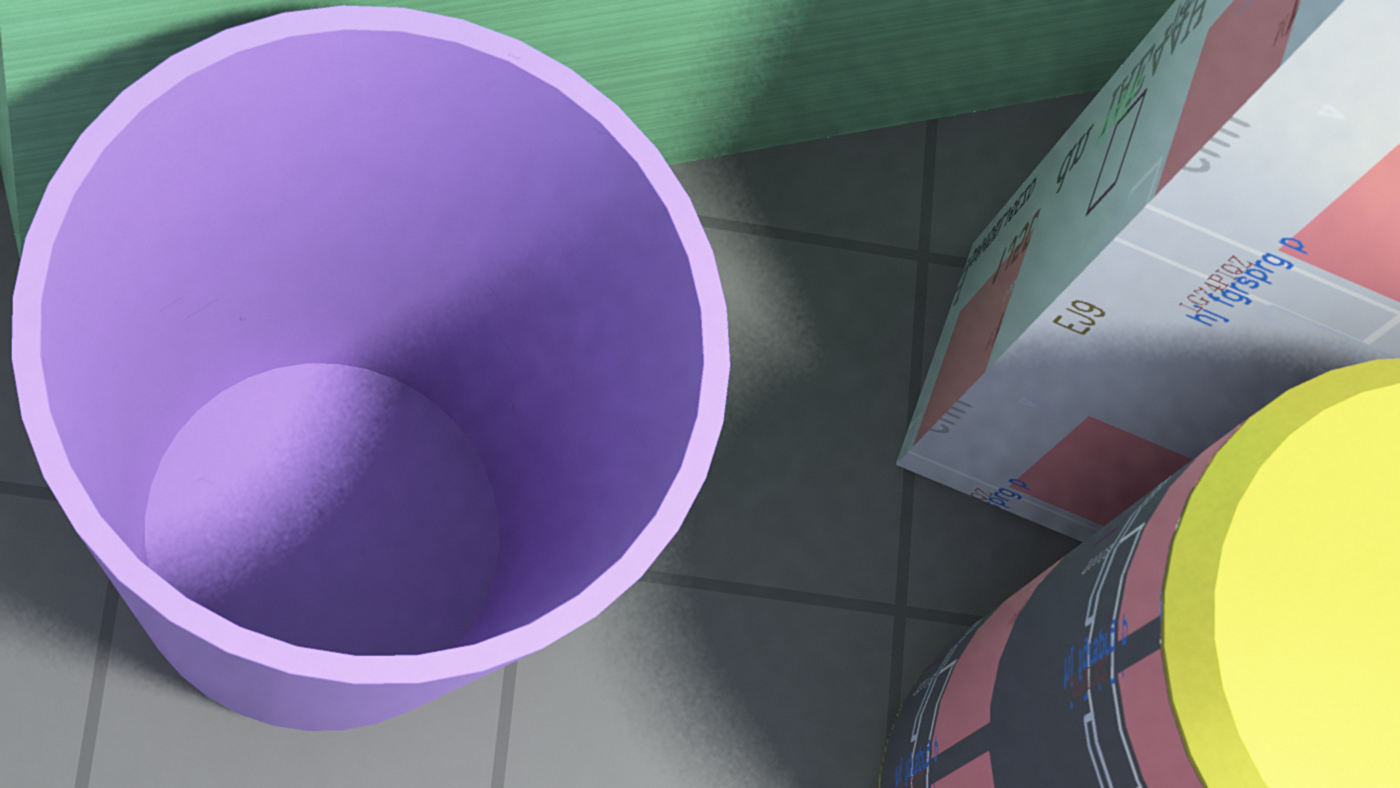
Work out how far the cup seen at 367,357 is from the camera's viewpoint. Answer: about 0.390 m
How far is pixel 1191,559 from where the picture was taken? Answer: about 0.284 m
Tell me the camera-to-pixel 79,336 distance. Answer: about 0.319 m
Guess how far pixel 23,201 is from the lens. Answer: about 0.364 m
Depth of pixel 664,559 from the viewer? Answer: about 0.398 m
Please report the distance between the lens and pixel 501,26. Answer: about 0.350 m
